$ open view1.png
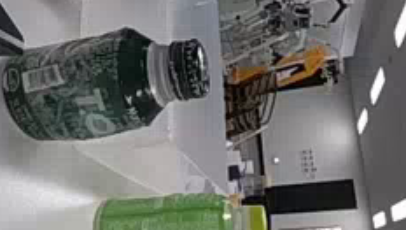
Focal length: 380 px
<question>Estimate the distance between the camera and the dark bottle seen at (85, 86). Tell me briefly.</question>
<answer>Somewhere near 0.230m.</answer>
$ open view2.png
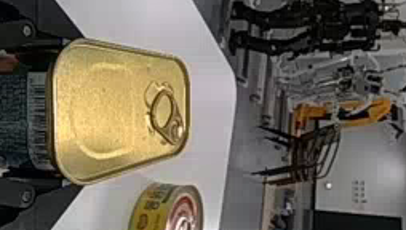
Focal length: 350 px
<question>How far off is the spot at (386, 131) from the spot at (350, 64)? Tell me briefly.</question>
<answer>Best guess: 5.287m.</answer>
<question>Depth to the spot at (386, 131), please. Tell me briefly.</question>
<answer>7.848m from the camera.</answer>
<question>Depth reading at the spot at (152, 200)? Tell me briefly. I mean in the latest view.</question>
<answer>I'd estimate 0.278m.</answer>
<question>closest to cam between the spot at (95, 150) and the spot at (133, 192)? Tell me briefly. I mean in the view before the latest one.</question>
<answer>The closer one is the spot at (95, 150).</answer>
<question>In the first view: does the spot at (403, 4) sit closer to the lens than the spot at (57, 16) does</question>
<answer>no</answer>
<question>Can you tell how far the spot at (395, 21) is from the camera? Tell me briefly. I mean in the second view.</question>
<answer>Somewhere near 2.298m.</answer>
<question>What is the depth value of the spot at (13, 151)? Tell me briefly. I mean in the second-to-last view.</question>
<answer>I'd say 0.251m.</answer>
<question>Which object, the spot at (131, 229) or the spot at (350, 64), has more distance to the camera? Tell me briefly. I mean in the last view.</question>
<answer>Looks like the spot at (350, 64).</answer>
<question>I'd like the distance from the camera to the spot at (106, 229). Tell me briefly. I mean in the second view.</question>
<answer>It's 0.246m away.</answer>
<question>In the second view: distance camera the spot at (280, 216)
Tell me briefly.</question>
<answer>The camera is 4.621m from the spot at (280, 216).</answer>
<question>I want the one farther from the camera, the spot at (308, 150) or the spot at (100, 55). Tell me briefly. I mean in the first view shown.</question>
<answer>Farther: the spot at (308, 150)</answer>
